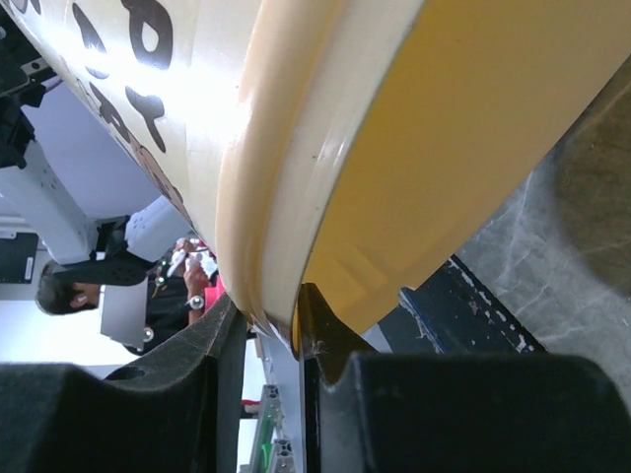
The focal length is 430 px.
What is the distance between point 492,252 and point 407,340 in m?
0.123

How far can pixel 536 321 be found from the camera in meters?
0.254

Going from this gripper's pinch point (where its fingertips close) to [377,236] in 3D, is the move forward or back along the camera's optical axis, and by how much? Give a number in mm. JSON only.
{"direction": "forward", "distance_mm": 73}

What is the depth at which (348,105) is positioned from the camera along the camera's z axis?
66mm

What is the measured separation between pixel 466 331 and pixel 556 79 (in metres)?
0.173

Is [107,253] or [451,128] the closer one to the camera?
[451,128]

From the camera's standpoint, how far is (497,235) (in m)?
0.286

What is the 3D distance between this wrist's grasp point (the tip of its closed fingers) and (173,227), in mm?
484

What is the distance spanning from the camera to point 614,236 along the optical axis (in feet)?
0.694

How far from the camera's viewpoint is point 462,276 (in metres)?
0.317

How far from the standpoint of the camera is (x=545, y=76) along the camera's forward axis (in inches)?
8.38

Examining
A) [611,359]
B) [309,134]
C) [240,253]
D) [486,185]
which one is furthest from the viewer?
[486,185]

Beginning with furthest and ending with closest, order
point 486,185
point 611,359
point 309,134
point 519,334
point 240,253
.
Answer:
1. point 519,334
2. point 486,185
3. point 611,359
4. point 240,253
5. point 309,134

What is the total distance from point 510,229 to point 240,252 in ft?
0.762

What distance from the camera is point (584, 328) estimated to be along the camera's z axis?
0.225m

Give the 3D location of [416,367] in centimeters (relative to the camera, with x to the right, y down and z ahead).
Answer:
(0.8, 1.0, 3.4)

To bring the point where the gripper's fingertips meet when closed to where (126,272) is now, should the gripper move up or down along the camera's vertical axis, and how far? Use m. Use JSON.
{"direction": "down", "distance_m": 0.034}

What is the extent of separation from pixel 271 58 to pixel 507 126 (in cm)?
19.7

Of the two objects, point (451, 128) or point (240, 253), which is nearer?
point (240, 253)

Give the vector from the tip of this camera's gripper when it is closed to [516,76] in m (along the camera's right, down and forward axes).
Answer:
(0.112, -0.097, 0.066)

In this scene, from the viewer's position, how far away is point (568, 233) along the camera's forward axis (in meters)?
0.236

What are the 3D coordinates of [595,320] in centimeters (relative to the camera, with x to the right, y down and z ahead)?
(13.9, 4.2, 21.9)

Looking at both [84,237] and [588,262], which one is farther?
[84,237]

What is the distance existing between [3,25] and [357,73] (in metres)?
0.401

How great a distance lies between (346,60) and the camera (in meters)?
0.063

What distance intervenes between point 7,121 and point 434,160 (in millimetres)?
442

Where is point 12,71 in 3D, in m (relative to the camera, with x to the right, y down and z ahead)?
(-0.241, -0.131, 0.324)
